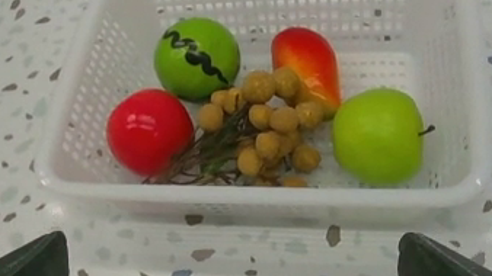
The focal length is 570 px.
A puck slides from the white basket at (395, 9) horizontally toward the right border of the image. Will it go over the image's central vertical line?
no
Suppose two copies of the red fruit at (149, 125) slid sideways at the same speed in opposite directions. Which way, right or left, is the one that exits the photo last going?
right
To look directly at the white basket at (395, 9), should a person facing the camera head-on turn right or left?
left
From which side should air be blown at the red fruit at (149, 125) to move it away from the photo's middle, right or left?
right
